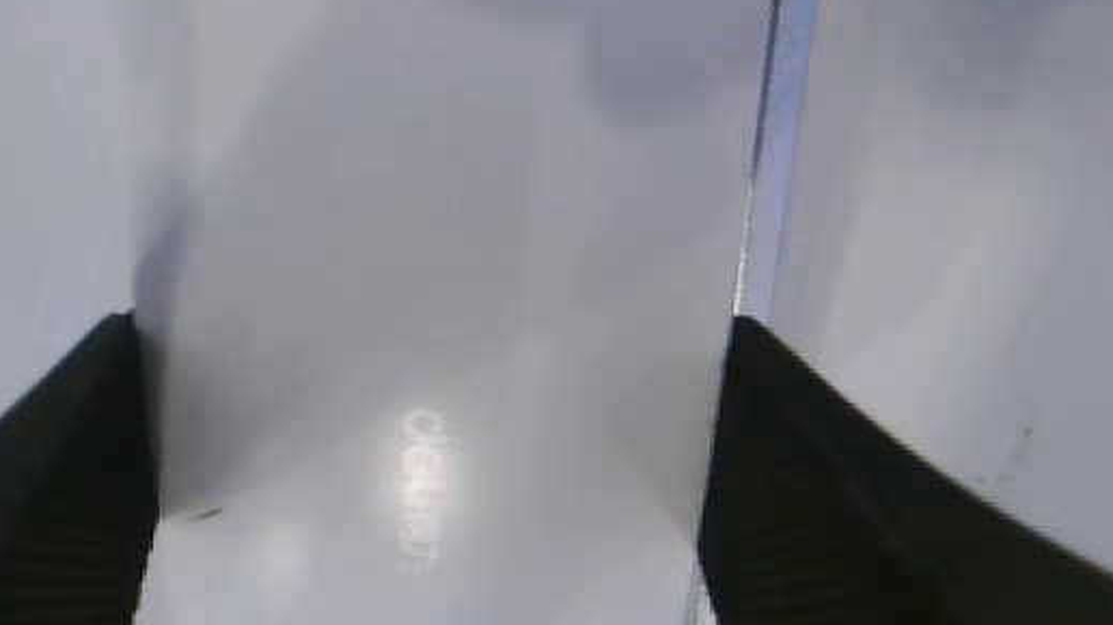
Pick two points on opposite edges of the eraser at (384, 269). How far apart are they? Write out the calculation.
Real size ≈ 6.0 cm
Endpoints: (136, 269), (734, 269)
Size in pixels = 734 − 136 = 598 px
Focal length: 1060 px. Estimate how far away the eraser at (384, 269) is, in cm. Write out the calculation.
Depth = focal length × real size / size in pixels = 1060 × 6.0 / 598 = 10.6 cm
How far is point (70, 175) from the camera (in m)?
0.137
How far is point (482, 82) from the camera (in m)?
0.100
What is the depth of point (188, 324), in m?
0.108
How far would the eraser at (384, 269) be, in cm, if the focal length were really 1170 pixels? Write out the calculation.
Depth = focal length × real size / size in pixels = 1170 × 6.0 / 598 = 11.7 cm
